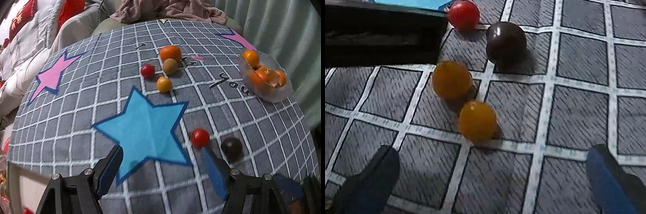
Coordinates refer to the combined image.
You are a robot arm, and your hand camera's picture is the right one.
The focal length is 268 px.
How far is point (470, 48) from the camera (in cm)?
17.8
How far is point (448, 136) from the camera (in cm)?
14.1
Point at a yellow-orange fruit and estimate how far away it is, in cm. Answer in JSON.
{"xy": [477, 120], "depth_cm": 12.9}
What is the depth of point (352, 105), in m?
0.160
